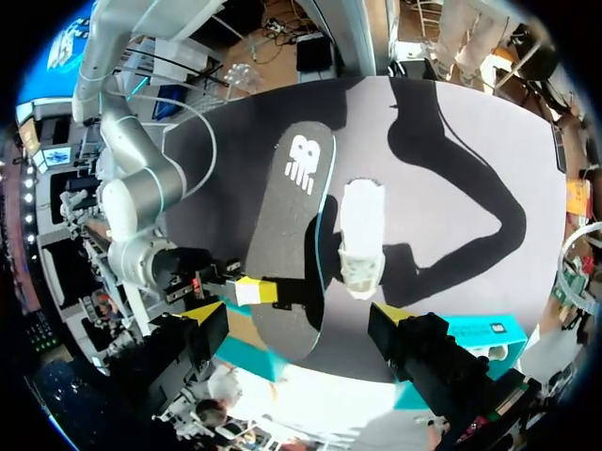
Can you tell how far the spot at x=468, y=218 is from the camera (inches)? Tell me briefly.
Around 14.2 inches.
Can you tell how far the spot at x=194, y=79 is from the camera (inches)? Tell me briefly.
Around 56.3 inches.
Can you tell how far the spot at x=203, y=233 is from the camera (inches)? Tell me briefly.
Around 27.6 inches.
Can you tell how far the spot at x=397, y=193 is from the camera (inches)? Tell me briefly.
Around 16.9 inches.
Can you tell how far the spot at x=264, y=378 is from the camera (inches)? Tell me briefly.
Around 21.6 inches.
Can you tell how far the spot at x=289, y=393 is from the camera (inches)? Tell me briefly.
Around 45.0 inches.
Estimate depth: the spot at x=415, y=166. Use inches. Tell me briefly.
It's roughly 15.7 inches from the lens.
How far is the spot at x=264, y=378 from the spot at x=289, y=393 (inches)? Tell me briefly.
About 37.1 inches.
